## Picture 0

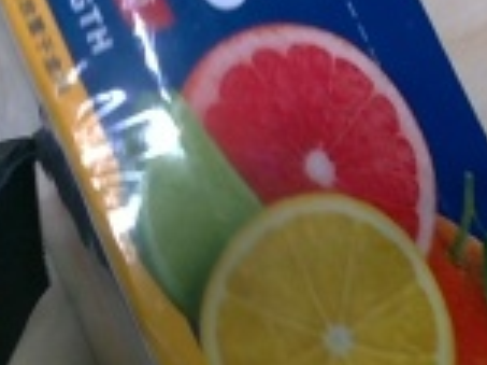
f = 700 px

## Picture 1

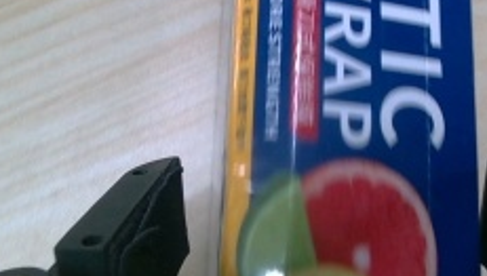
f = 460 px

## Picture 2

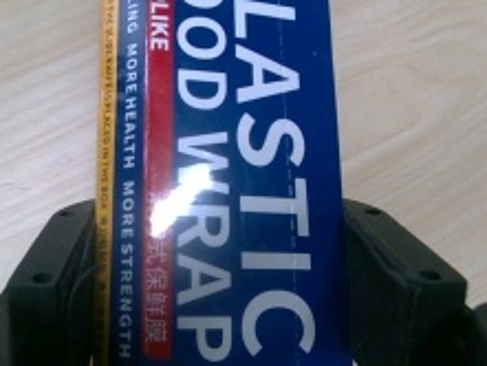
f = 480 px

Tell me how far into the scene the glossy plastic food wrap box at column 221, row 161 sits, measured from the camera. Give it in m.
0.089 m
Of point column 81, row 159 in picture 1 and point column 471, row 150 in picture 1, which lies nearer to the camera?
point column 471, row 150 in picture 1
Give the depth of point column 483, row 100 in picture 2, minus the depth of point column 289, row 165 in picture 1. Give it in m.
0.124 m
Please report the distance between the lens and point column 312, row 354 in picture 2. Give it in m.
0.084 m
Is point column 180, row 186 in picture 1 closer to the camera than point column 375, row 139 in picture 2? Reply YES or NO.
YES
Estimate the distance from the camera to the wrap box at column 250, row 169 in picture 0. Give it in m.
0.076 m
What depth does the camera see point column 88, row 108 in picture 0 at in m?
0.072 m
